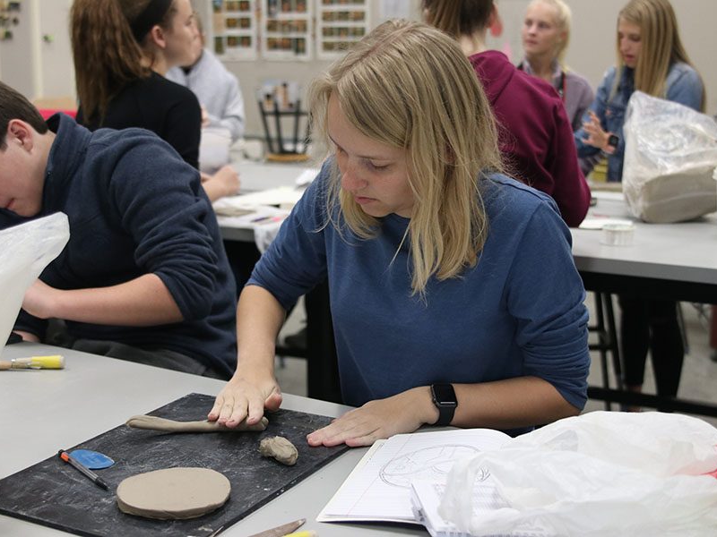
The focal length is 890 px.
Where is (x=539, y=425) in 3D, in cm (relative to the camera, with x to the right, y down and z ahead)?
(29, 25, 142)

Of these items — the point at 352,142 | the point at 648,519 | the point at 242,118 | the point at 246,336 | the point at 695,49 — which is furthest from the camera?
the point at 695,49

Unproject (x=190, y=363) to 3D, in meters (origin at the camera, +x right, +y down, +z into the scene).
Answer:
(-0.35, 0.20, 1.84)

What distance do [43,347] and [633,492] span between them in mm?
1148

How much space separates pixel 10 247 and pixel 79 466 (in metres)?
0.29

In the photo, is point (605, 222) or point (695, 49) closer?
point (605, 222)

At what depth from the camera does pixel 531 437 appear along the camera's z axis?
1.00 meters

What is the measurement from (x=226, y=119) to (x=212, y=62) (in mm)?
286

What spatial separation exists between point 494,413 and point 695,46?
4.23m

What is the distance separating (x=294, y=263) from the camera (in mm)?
1587

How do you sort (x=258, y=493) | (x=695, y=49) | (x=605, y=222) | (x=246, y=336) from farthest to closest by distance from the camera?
(x=695, y=49), (x=605, y=222), (x=246, y=336), (x=258, y=493)

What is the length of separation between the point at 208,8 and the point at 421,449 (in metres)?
5.69

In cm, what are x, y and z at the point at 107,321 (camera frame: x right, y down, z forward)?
(-49, 10, 173)

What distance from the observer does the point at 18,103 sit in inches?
65.4

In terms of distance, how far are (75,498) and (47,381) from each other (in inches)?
18.0

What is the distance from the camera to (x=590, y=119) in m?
3.54

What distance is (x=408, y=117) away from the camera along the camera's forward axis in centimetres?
123

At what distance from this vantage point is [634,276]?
2.12 meters

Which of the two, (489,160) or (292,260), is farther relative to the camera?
(292,260)

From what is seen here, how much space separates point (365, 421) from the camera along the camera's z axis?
1.24 metres

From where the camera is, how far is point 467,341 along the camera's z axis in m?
1.36

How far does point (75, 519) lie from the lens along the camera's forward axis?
39.0 inches

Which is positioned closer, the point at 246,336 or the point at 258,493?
the point at 258,493
